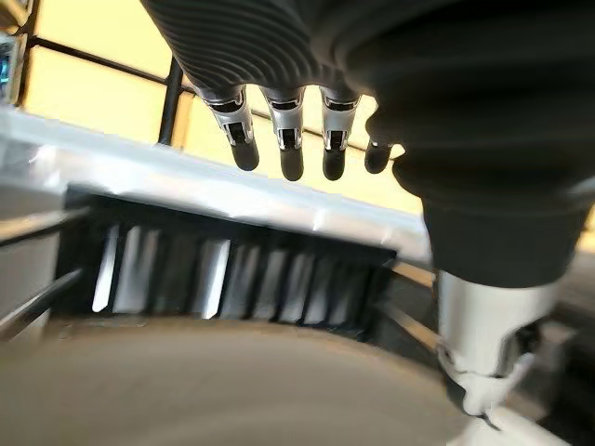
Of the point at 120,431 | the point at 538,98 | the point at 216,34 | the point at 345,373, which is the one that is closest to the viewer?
the point at 538,98

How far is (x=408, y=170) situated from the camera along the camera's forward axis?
0.064 metres

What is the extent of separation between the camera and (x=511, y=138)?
0.046m

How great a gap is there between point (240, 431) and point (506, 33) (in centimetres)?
15.8

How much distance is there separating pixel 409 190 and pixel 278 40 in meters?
0.044

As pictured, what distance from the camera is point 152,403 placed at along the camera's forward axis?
0.135 metres

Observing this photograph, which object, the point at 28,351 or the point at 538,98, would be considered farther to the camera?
the point at 28,351

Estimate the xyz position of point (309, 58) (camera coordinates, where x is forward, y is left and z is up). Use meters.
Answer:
(0.067, -0.001, 0.042)

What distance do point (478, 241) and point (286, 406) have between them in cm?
12.8

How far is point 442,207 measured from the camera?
0.062m

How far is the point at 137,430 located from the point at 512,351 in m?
0.149

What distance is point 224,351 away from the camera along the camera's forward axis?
172 mm

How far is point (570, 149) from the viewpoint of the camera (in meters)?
0.045

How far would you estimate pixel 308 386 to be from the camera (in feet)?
0.537

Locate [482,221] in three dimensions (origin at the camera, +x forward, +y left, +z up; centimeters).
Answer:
(6.0, -3.7, 0.4)

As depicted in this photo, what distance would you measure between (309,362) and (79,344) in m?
0.129

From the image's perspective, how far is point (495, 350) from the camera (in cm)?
9.7

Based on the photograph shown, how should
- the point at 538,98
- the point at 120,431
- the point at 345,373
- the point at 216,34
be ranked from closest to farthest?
the point at 538,98 → the point at 216,34 → the point at 120,431 → the point at 345,373

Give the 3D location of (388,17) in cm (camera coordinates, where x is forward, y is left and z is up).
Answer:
(4.6, -1.3, 3.5)

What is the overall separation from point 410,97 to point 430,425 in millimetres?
170

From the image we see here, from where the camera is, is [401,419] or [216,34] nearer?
[216,34]

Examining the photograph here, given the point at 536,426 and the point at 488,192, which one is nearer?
the point at 488,192

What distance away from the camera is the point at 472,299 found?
8.2cm
